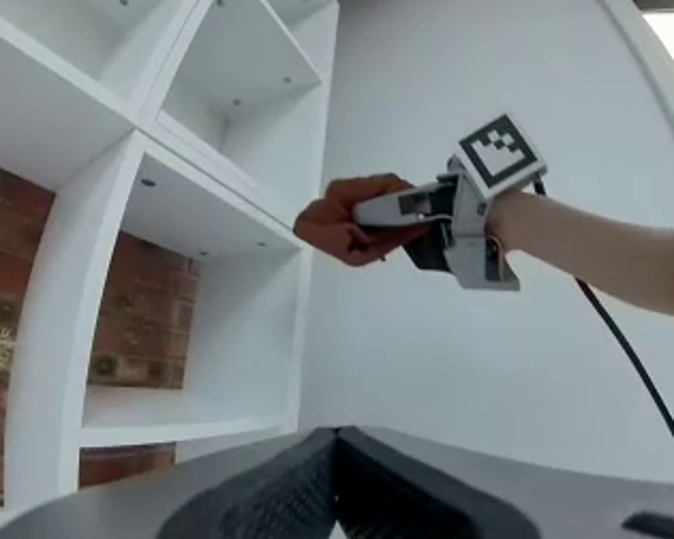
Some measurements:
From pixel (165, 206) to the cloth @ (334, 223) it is 8.0 inches.
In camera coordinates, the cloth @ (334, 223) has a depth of 13.8 inches.
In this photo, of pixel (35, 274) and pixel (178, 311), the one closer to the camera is pixel (35, 274).
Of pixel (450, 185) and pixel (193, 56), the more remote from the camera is pixel (193, 56).
